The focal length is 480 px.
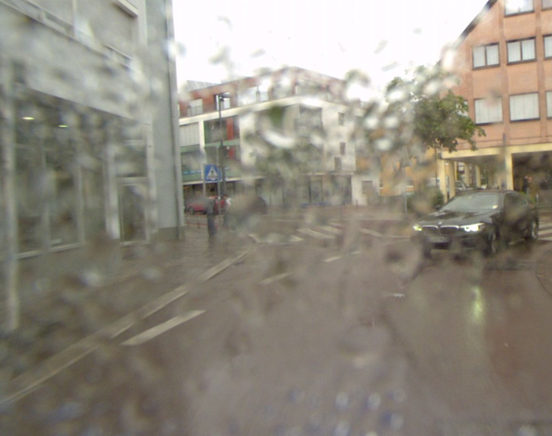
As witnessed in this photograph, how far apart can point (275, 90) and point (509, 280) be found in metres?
40.1

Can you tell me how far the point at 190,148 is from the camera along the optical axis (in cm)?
5161

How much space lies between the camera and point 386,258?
11328mm

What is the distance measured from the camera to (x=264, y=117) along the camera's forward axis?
4461 centimetres

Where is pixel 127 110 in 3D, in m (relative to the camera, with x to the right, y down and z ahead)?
(-3.20, -2.43, 11.46)

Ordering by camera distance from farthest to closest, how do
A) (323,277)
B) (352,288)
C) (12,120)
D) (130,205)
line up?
1. (130,205)
2. (12,120)
3. (323,277)
4. (352,288)

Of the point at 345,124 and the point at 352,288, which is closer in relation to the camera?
the point at 352,288

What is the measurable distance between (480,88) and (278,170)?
676 inches

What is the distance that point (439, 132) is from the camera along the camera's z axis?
16.7m

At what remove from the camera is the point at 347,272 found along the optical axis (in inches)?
396

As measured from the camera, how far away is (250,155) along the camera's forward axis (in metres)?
45.9

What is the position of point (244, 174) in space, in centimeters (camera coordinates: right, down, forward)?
(-254, -417, 4662)

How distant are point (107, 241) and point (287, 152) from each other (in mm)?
26497

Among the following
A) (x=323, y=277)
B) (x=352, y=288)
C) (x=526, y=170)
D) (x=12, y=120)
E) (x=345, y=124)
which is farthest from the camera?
(x=345, y=124)

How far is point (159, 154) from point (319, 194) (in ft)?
85.4

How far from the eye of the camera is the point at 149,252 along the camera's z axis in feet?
53.0

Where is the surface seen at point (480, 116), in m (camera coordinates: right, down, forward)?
(12.15, -6.02, 26.50)

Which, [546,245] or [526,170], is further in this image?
[526,170]

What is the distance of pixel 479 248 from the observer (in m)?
9.80

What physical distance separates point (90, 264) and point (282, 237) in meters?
8.46

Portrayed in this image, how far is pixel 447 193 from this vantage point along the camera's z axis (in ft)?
92.1

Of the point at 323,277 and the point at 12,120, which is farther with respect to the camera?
the point at 12,120

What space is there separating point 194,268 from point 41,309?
423 cm
